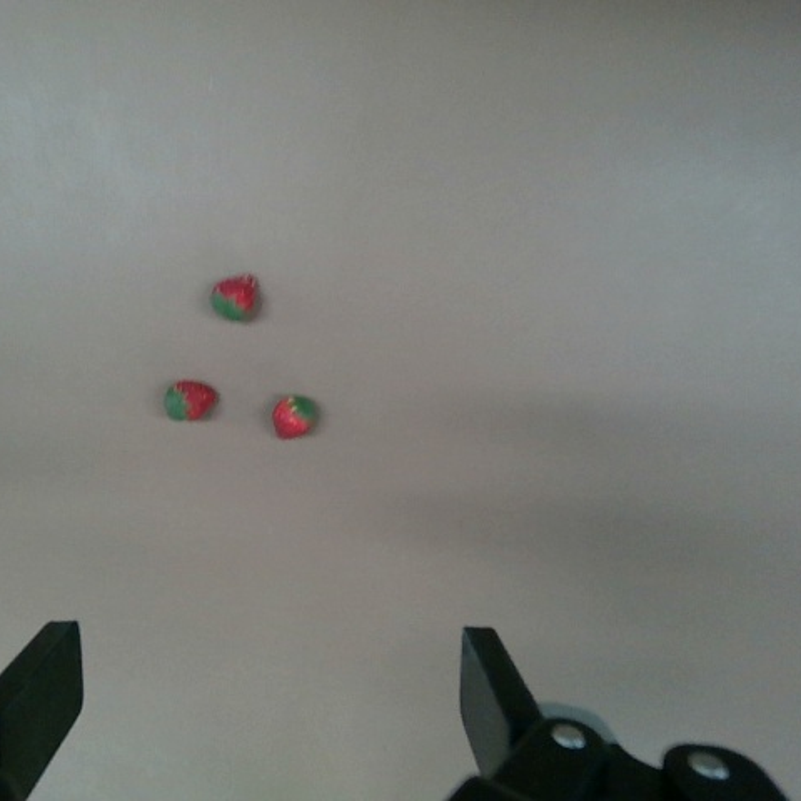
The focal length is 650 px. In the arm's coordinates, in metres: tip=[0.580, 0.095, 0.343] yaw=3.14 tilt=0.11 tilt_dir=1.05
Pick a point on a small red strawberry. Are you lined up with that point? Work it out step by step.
Small red strawberry: at (191, 399)
Going straight down, the gripper lands at: (325, 385)
Gap right in the image ≈ -0.100 m
Gap up in the image ≈ -0.004 m
Image right, in the arm's axes = (cos(yaw), sin(yaw)) = (cos(3.14), sin(3.14)) = (-1.000, 0.002)
Image up, in the arm's axes = (-sin(yaw), cos(yaw)) = (-0.002, -1.000)
Move = gap right × image right + gap up × image up = -0.100 × (-1.000, 0.002) + (-0.004) × (-0.002, -1.000) = (0.100, 0.004) m
New position = tip + move = (0.580, 0.095) + (0.100, 0.004) = (0.680, 0.099) m
Length of the move = √(0.100² + 0.004²) = 0.100 m
Lined up (within 0.02 m)? 0.100 ≥ 0.02, so no
